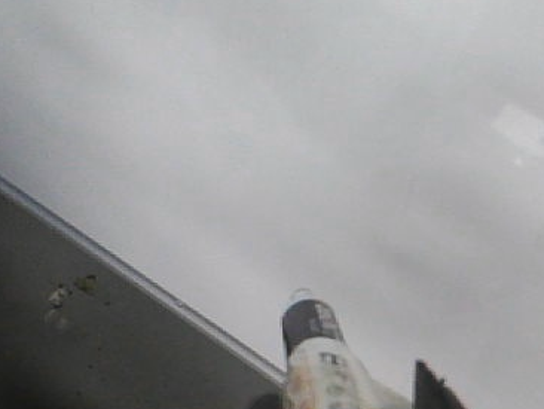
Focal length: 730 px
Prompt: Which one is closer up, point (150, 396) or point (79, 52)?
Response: point (79, 52)

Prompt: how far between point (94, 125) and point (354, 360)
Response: 29.3 cm

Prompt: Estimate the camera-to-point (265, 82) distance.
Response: 31.1 cm

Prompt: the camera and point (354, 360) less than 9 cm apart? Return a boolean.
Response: false

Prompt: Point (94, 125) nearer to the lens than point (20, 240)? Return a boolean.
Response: true

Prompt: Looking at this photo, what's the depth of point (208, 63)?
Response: 32.5 cm

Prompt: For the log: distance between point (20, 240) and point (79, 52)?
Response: 95.0 cm

